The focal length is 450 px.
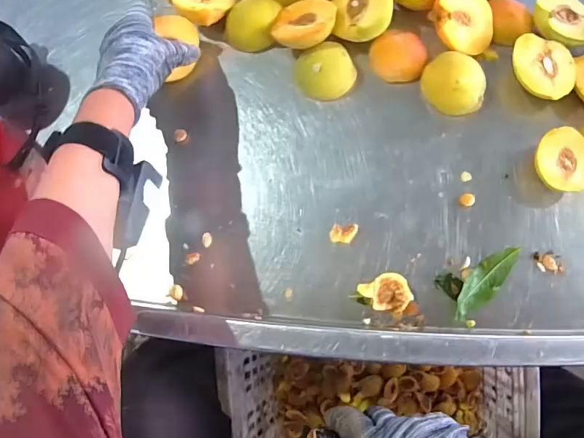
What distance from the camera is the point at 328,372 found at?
24.56 inches

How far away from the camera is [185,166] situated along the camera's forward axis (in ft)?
1.31

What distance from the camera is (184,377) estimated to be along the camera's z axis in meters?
0.39

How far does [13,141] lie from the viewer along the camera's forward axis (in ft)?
1.48

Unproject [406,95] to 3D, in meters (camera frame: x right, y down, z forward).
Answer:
(0.102, -0.111, 0.383)

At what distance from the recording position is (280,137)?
0.39 metres

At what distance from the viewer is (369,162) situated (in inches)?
14.84

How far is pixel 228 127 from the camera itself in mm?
401

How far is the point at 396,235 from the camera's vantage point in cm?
35.9

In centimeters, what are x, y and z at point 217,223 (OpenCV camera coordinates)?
(-6.5, 0.3, 38.5)

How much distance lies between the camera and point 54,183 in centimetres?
26.2

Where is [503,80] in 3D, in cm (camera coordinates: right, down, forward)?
(19.3, -13.0, 36.9)

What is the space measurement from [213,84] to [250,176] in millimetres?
104
